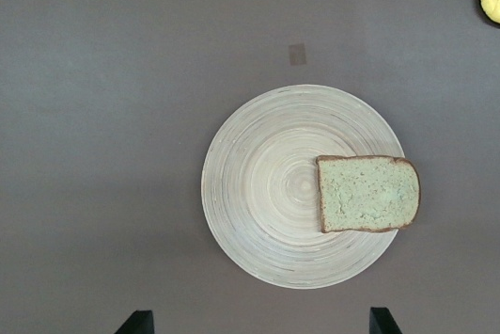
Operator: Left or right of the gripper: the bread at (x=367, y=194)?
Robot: That's right.
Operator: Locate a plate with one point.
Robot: (x=256, y=192)
